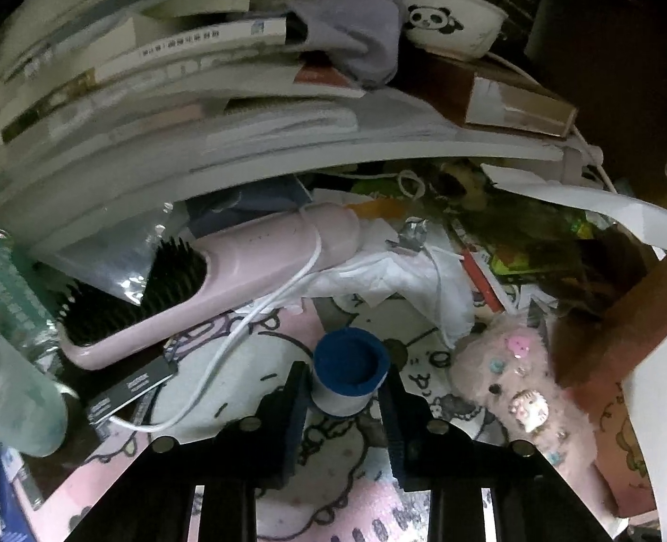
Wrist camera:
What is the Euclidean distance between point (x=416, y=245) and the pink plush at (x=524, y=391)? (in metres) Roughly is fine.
Just about 0.12 m.

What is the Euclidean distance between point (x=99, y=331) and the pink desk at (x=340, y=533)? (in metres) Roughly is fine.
Just about 0.15 m.

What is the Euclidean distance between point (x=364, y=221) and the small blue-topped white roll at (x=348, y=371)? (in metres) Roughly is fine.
Just about 0.12 m.

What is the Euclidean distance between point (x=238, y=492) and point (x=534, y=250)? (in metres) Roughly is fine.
Just about 0.27 m.

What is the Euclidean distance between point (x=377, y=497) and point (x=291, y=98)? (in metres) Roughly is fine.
Just about 0.21 m.

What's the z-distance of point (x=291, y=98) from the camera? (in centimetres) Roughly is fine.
The depth is 14 cm.

